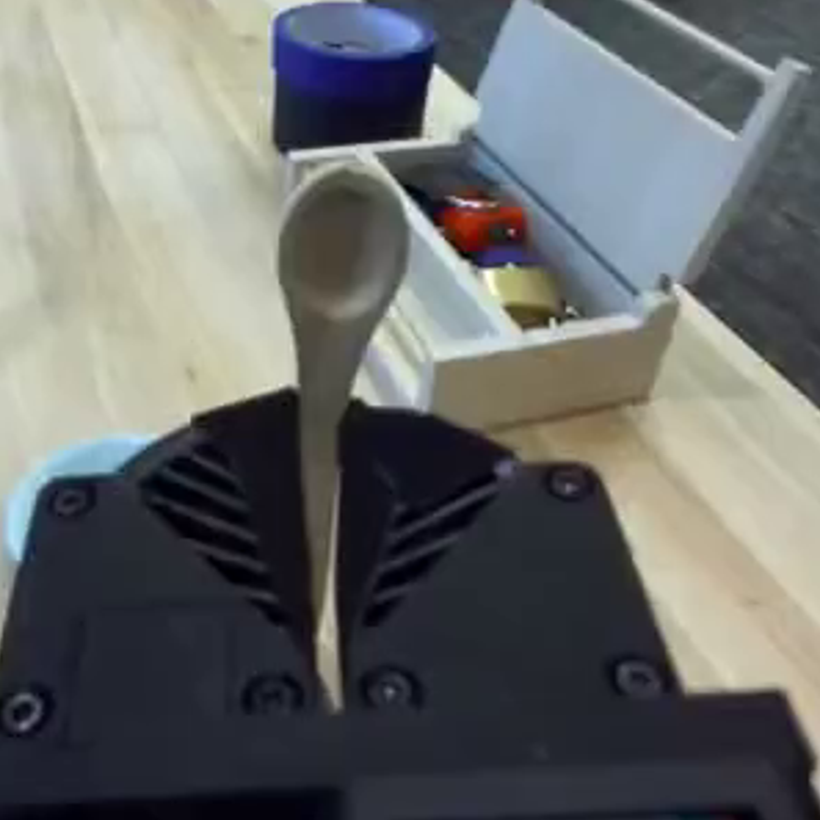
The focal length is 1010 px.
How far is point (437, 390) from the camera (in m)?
0.393
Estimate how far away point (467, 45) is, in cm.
328.4
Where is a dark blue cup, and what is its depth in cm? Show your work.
Location: (349, 75)
Edge pixels: (275, 77), (432, 71)
Size in pixels = sqrt((432 - 275)**2 + (77 - 71)**2) = 157 px
Real size ~ 9.1 cm
Distance from the camera = focal length * real size / size in pixels = 1010 * 9.1 / 157 = 58.5 cm
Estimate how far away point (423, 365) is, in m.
0.395
